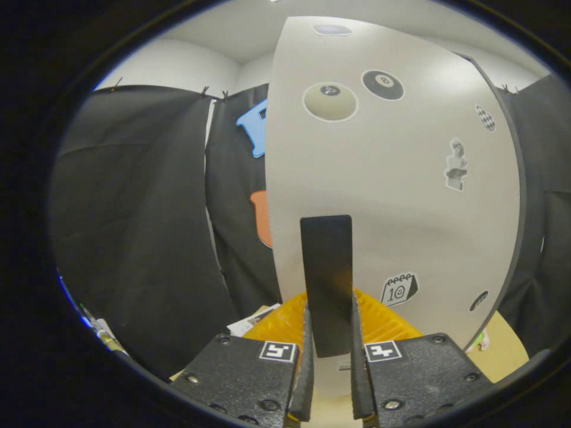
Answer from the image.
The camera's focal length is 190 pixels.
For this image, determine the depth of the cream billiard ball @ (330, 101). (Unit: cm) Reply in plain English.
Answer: Around 15.7 centimeters.
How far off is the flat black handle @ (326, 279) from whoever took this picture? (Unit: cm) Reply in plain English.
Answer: 12.1 centimeters from the camera.
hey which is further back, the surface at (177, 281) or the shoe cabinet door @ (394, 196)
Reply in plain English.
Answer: That's the surface at (177, 281).
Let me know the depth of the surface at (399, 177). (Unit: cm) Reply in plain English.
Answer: It's 16.2 centimeters away.
